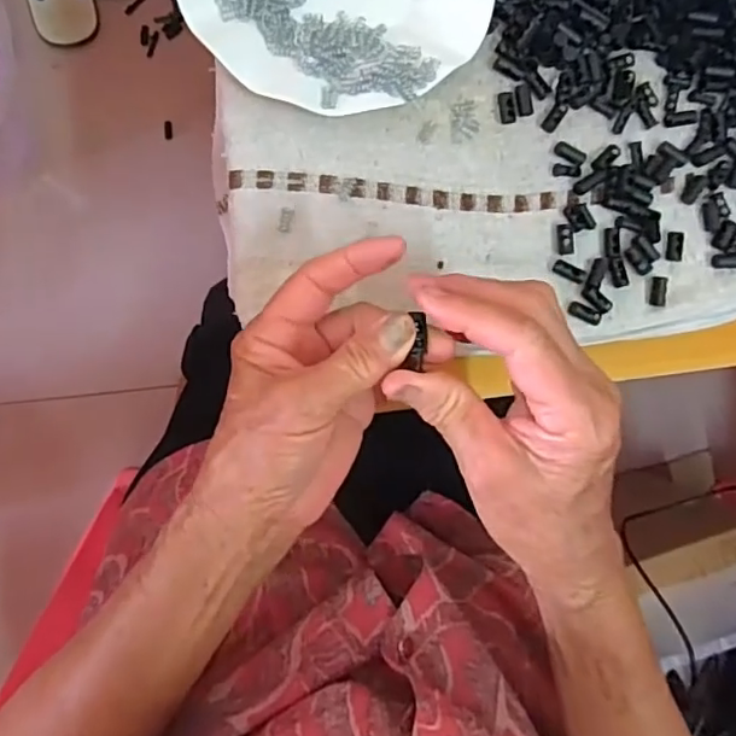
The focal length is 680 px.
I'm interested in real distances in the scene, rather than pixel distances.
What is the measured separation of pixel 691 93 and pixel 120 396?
74.6 cm

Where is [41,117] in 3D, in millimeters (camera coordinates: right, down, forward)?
(-416, -320, 801)

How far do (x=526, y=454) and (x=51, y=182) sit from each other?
2.512 feet

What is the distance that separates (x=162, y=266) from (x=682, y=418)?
74.7 cm

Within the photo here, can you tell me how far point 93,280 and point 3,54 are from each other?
0.35m

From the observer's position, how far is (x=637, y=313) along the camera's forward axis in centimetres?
42.6

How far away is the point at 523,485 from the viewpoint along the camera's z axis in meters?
0.29

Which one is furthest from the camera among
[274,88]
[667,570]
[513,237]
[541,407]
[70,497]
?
[70,497]

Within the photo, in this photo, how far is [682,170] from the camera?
0.43m

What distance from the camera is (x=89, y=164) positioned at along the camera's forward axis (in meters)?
0.84

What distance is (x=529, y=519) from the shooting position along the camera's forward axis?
0.30 metres

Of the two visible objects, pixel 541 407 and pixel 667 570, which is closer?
pixel 541 407

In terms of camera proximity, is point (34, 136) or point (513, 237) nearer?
point (513, 237)

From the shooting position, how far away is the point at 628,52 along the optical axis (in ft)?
1.35

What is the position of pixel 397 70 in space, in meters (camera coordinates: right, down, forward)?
(0.016, -0.169, 0.366)

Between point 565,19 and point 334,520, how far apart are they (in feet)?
1.13

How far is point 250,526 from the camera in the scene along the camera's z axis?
11.99 inches

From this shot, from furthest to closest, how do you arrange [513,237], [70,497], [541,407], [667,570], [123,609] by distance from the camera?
[70,497]
[667,570]
[513,237]
[123,609]
[541,407]

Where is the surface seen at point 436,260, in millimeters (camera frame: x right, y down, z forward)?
(39, -66, 402)

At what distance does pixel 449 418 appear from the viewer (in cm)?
30.1

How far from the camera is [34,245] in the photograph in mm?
828

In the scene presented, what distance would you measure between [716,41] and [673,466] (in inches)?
27.77
